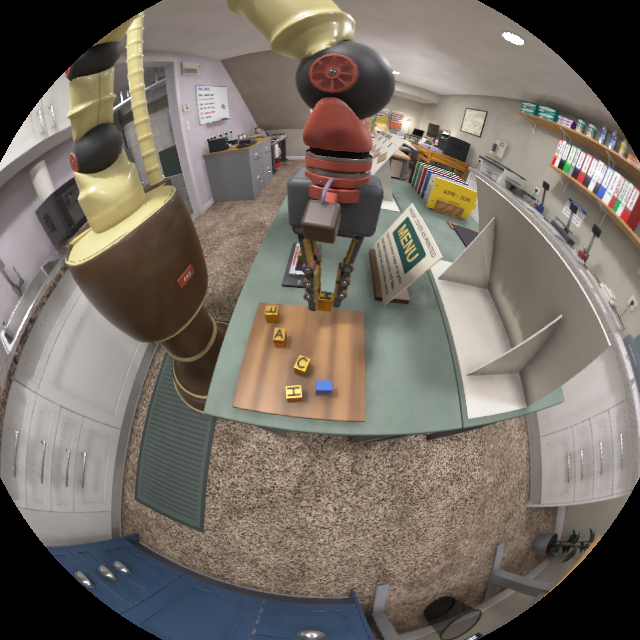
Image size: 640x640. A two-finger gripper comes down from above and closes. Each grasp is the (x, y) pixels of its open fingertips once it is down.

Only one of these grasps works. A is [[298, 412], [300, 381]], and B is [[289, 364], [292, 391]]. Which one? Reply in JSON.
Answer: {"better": "A", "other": "finger_hits_object"}

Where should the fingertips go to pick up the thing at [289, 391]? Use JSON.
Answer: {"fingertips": [[280, 395], [308, 394]]}

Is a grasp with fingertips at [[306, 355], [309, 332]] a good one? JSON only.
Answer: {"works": false, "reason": "misses"}

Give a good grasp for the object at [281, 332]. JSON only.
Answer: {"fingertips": [[269, 340], [292, 340]]}

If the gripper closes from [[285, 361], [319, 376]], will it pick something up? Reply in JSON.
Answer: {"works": true}

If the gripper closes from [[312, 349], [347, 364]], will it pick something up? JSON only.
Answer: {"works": false, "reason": "misses"}

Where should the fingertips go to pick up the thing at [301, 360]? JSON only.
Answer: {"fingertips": [[290, 363], [315, 373]]}

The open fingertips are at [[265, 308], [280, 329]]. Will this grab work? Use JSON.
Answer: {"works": true}

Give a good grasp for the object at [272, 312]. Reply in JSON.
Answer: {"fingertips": [[262, 317], [283, 318]]}

